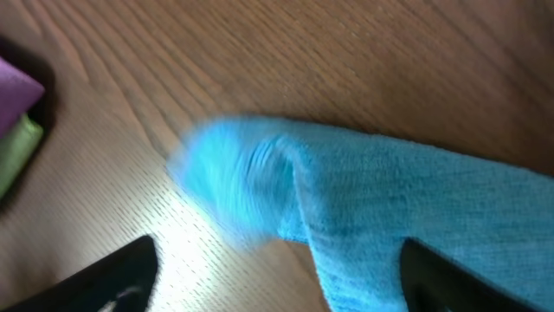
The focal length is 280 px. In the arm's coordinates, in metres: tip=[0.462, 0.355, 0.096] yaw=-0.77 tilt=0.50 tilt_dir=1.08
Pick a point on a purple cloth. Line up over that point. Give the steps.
Purple cloth: pixel (22, 91)
Where the gripper would land: (295, 214)
Offset right in the picture ≈ -0.207 m
Offset up in the picture ≈ 0.087 m
Picture right, in the arm's axes = (cos(yaw), sin(yaw)) = (cos(-0.77), sin(-0.77)) = (0.718, -0.696)
Picture up, in the arm's axes = (-sin(yaw), cos(yaw)) = (0.696, 0.718)
Move = offset right × picture right + offset up × picture up = -0.207 × (0.718, -0.696) + 0.087 × (0.696, 0.718) = (-0.088, 0.207) m
Goal = tip + move = (0.462, 0.355) + (-0.088, 0.207) = (0.374, 0.562) m
Distance to move = √((-0.088)² + 0.207²) = 0.225 m
Lined up before the move (within 0.02 m)? 0.225 ≥ 0.02, so no
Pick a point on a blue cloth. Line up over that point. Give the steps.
Blue cloth: pixel (341, 190)
Where the gripper would land: (295, 214)
Offset right in the picture ≈ 0.029 m
Offset up in the picture ≈ 0.017 m
Picture right, in the arm's axes = (cos(yaw), sin(yaw)) = (cos(-0.77), sin(-0.77)) = (0.718, -0.696)
Picture up, in the arm's axes = (-sin(yaw), cos(yaw)) = (0.696, 0.718)
Move = offset right × picture right + offset up × picture up = 0.029 × (0.718, -0.696) + 0.017 × (0.696, 0.718) = (0.033, -0.008) m
Goal = tip + move = (0.462, 0.355) + (0.033, -0.008) = (0.495, 0.347) m
Distance to move = √(0.033² + (-0.008)²) = 0.034 m
Lined up before the move (within 0.02 m)? 0.034 ≥ 0.02, so no
